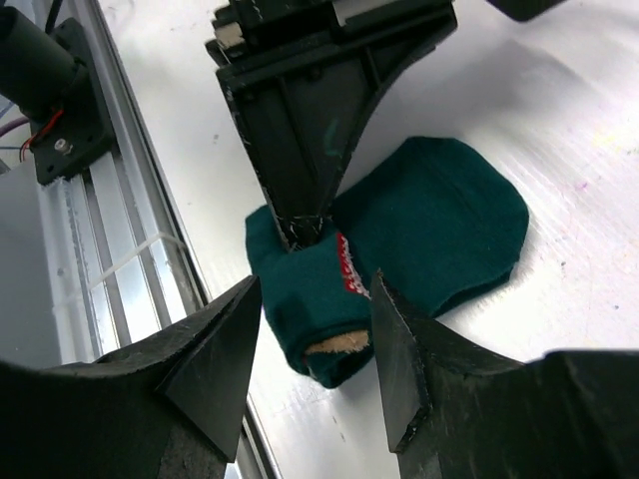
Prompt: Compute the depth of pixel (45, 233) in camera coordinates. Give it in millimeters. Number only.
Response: 285

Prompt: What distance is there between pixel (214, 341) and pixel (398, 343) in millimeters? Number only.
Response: 42

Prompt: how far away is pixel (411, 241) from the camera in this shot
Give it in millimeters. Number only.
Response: 187

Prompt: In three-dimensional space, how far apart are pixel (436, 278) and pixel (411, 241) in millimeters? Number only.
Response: 22

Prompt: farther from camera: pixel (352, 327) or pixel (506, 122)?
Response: pixel (506, 122)

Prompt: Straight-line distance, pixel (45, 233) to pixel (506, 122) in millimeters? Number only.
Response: 316

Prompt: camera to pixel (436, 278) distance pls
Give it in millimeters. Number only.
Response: 175

